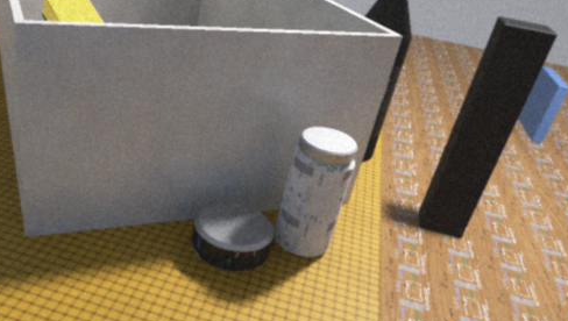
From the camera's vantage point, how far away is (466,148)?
1973 mm

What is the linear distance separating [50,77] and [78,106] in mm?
37

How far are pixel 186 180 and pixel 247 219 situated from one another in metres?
0.079

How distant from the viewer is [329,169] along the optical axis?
0.534 metres

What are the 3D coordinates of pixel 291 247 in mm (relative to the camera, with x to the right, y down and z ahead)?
(8, 94, 579)

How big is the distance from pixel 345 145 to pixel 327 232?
0.097 m

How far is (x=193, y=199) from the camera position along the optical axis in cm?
59.4

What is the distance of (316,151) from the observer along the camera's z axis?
52.9 cm

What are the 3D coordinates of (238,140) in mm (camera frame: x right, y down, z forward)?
(-50, -22, 581)

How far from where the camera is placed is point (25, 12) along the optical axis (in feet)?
3.113

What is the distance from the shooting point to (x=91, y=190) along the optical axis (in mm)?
526

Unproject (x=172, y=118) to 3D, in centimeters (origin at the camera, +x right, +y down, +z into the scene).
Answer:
(-11.1, -4.3, 52.9)

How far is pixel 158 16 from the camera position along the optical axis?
1075mm

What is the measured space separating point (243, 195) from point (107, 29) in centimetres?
25.4

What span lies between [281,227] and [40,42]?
0.305 meters

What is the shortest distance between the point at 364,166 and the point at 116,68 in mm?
443

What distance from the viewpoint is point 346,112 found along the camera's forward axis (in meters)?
0.633

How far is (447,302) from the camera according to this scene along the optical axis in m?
1.776
